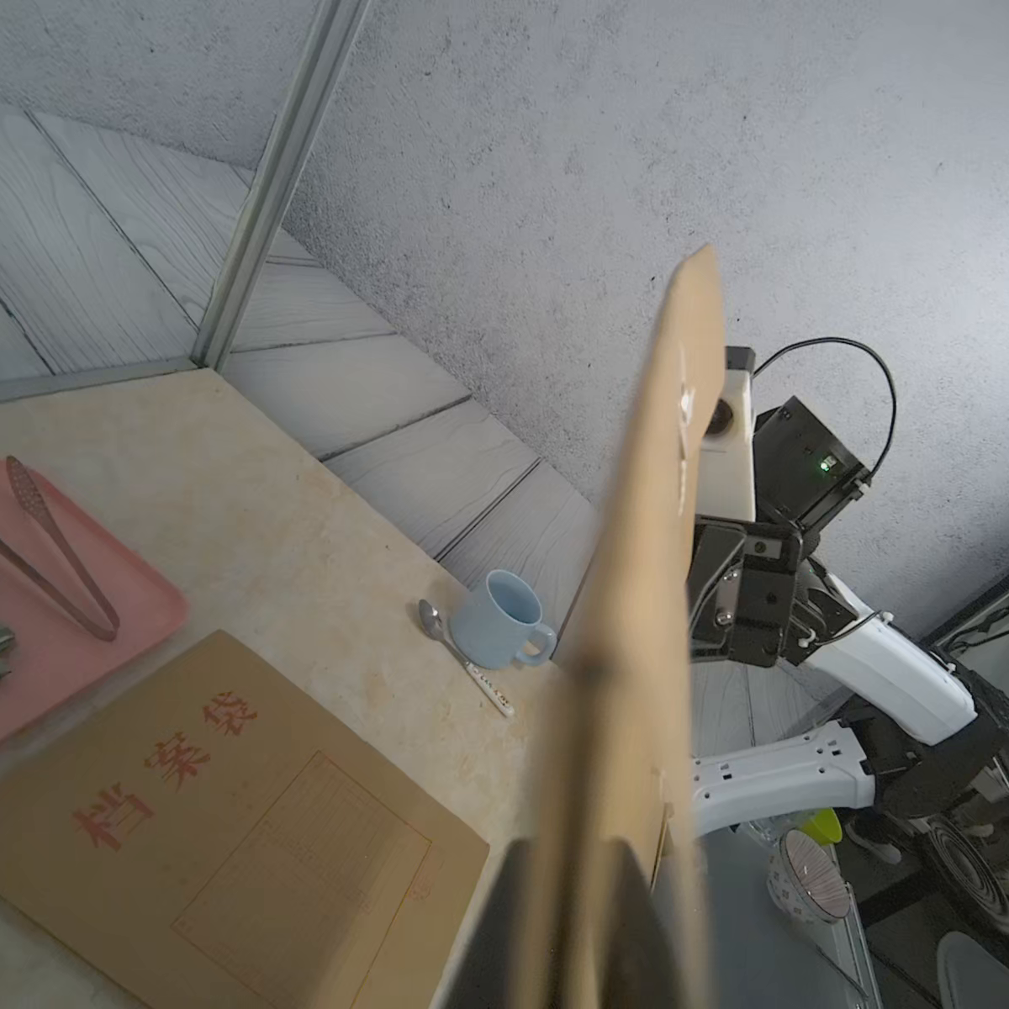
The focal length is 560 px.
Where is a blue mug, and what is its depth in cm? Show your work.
Location: (496, 625)
Edges: (472, 661), (536, 597)
Size in pixels = sqrt((536 - 472)^2 + (661 - 597)^2) = 91 px
Actual size: about 11.7 cm
Distance = focal length * actual size / size in pixels = 560 * 11.7 / 91 = 72.0 cm
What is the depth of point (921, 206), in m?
0.591
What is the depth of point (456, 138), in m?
0.684
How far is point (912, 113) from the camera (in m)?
0.568
